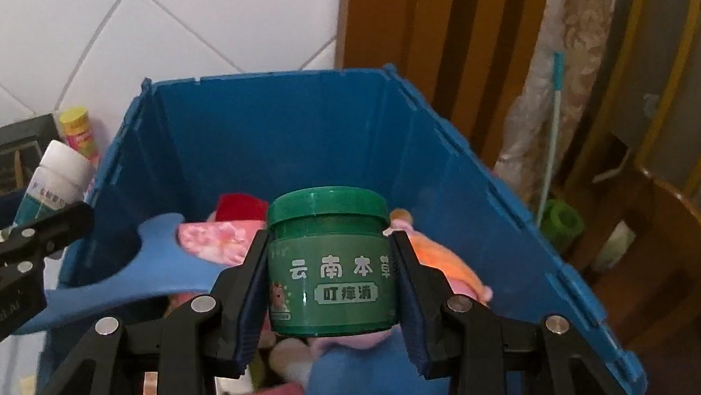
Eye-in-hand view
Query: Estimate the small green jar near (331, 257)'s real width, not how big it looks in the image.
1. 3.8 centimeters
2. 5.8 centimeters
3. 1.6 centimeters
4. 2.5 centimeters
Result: 1. 3.8 centimeters
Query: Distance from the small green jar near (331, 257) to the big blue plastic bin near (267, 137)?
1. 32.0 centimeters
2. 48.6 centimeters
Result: 2. 48.6 centimeters
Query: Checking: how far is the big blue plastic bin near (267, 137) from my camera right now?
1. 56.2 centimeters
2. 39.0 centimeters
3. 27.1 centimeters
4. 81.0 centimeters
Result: 1. 56.2 centimeters
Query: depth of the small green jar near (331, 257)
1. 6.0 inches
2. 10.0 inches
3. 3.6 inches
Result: 3. 3.6 inches
